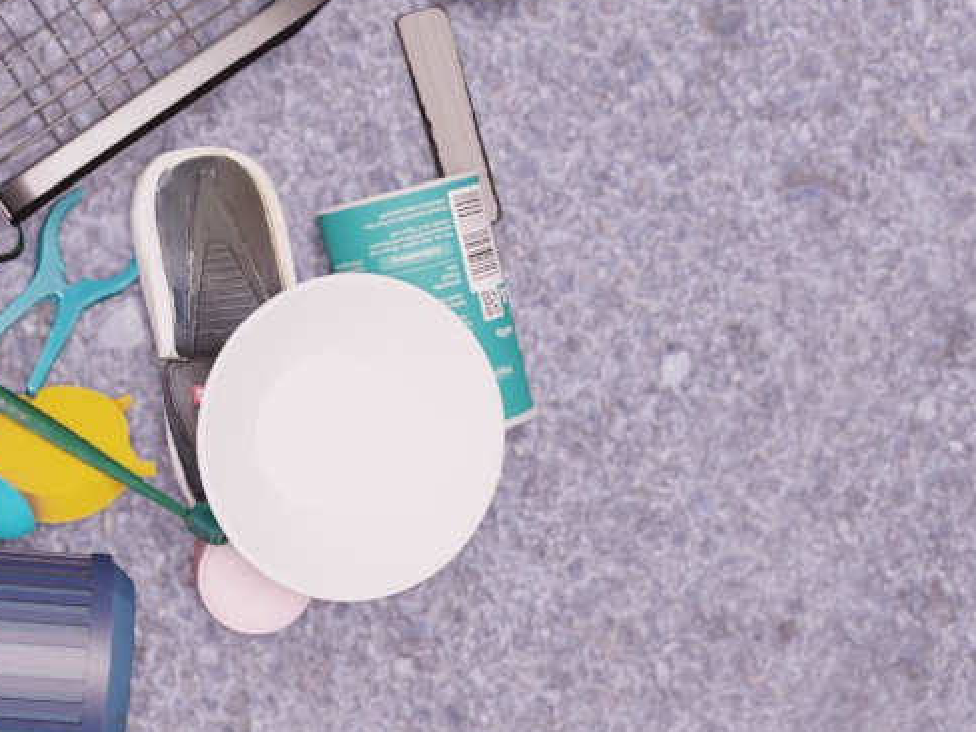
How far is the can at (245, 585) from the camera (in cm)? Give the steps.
Edges: (199, 549), (300, 617)
Real size across the view ≈ 7.1 cm
Apparent size = √((300 − 199)² + (617 − 549)²) = 122 px
Focal length ≈ 1840 px
Distance = focal length × real size ÷ apparent size = 1840 × 7.1 ÷ 122 = 107.1 cm
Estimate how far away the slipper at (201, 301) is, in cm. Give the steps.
Edges: (151, 161), (212, 502)
Real size across the view ≈ 19.5 cm
Apparent size = √((212 − 151)² + (502 − 161)²) = 346 px
Distance = focal length × real size ÷ apparent size = 1840 × 19.5 ÷ 346 = 103.7 cm
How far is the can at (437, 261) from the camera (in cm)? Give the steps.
Edges: (450, 177), (512, 426)
Real size across the view ≈ 14.9 cm
Apparent size = √((512 − 450)² + (426 − 177)²) = 257 px
Distance = focal length × real size ÷ apparent size = 1840 × 14.9 ÷ 257 = 106.7 cm
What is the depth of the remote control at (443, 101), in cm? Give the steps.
Edges: (433, 6), (493, 221)
Real size across the view ≈ 13.5 cm
Apparent size = √((493 − 433)² + (221 − 6)²) = 223 px
Distance = focal length × real size ÷ apparent size = 1840 × 13.5 ÷ 223 = 111.4 cm
